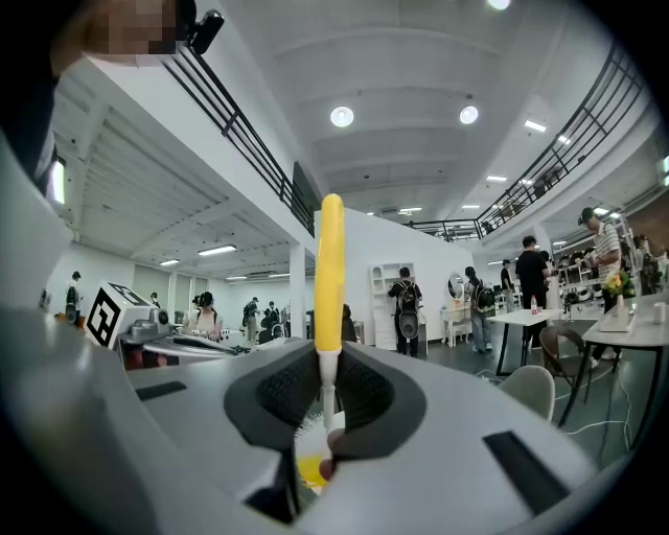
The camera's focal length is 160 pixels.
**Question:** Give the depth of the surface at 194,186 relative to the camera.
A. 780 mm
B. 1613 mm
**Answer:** B. 1613 mm

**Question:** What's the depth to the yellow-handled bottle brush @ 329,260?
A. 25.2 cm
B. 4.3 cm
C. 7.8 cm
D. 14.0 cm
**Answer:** C. 7.8 cm

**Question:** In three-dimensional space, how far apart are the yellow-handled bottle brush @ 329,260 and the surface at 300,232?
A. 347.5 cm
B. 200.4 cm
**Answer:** A. 347.5 cm

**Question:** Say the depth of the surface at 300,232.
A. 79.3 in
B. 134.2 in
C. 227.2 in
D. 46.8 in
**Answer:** B. 134.2 in

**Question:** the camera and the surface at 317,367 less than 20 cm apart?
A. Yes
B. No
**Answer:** A. Yes

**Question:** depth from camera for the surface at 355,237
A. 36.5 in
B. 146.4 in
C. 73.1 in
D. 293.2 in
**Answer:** B. 146.4 in

